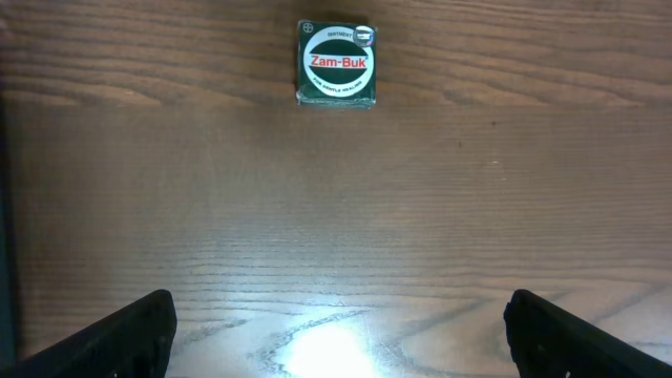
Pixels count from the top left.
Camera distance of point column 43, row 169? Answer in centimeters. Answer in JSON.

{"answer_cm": 26.8}

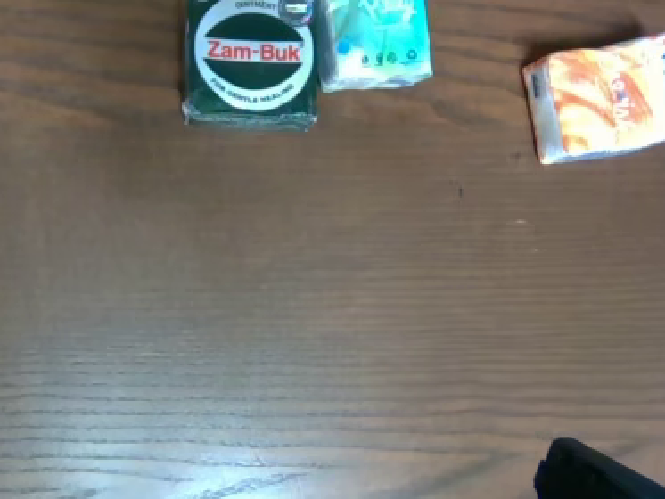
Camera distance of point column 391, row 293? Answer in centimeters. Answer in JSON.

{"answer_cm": 31.3}

